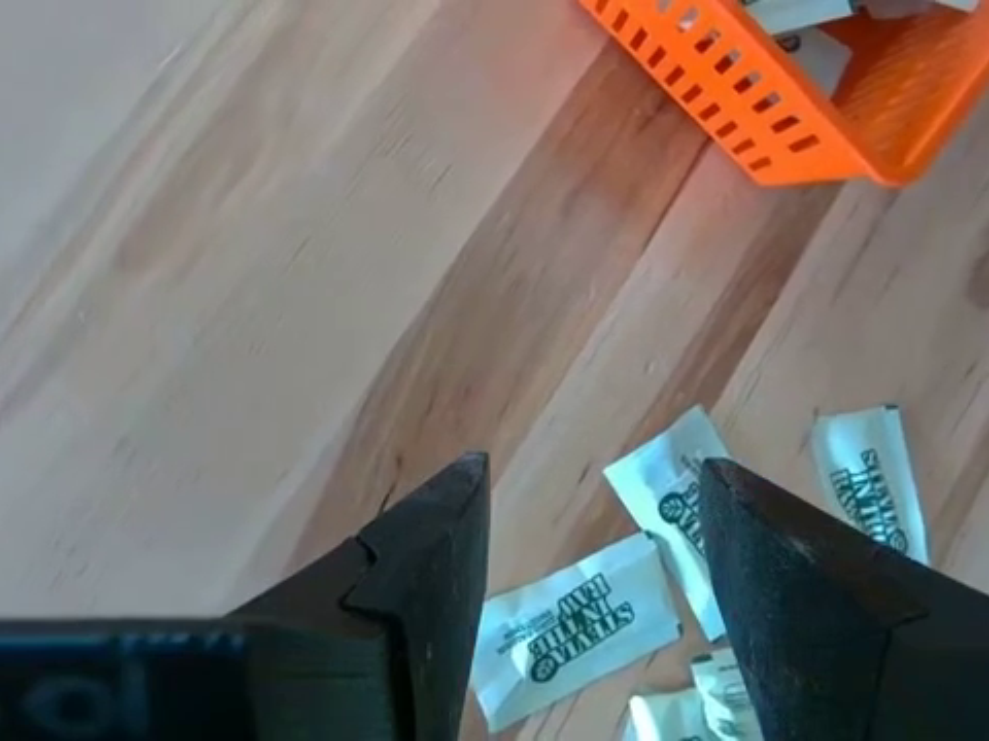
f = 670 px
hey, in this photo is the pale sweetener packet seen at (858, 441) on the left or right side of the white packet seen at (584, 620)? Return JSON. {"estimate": "right"}
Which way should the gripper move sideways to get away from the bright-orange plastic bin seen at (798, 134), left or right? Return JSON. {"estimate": "left"}
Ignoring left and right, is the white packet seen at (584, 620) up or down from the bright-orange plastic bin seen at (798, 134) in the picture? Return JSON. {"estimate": "down"}
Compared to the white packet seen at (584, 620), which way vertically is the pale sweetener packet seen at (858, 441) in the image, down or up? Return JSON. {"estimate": "up"}
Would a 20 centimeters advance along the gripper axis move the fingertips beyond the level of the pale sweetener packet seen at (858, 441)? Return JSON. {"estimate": true}
